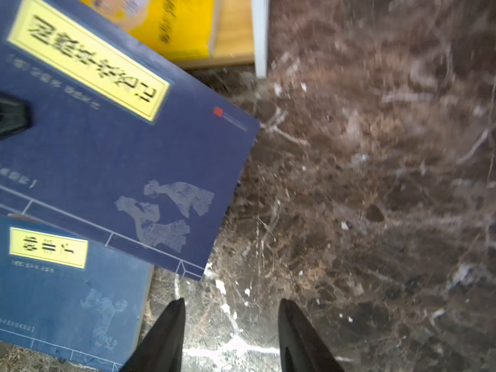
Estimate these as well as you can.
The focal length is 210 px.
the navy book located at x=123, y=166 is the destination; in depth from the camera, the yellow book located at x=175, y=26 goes closer
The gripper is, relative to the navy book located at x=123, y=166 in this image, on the right.
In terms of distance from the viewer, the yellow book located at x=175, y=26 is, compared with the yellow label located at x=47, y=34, farther.
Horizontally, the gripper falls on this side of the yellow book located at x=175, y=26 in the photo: right
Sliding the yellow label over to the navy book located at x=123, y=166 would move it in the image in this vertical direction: down.
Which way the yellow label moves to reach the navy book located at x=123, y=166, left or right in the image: right.
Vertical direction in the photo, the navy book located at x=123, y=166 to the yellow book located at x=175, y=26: up.
